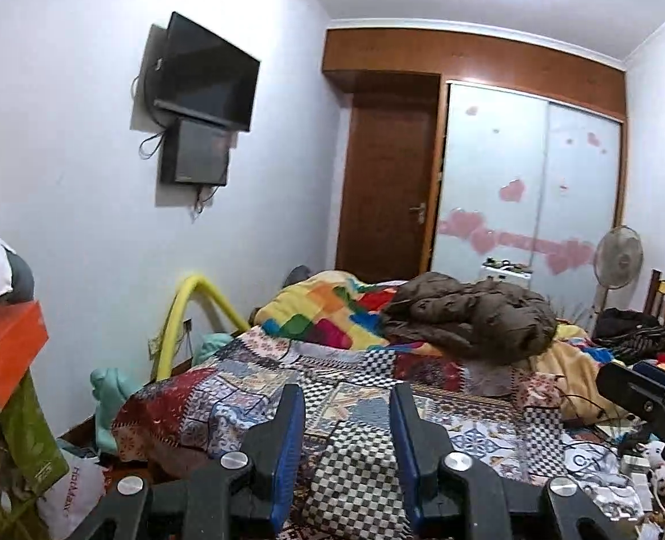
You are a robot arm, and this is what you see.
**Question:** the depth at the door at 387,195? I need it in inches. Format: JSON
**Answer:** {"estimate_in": 129.4}

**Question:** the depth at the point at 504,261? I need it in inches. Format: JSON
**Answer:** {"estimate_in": 89.6}

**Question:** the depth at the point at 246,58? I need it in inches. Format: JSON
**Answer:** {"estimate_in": 62.0}

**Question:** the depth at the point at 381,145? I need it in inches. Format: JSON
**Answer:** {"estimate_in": 127.1}

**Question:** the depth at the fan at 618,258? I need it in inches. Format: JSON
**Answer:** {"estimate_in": 65.9}

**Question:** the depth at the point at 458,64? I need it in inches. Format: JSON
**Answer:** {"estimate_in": 90.7}

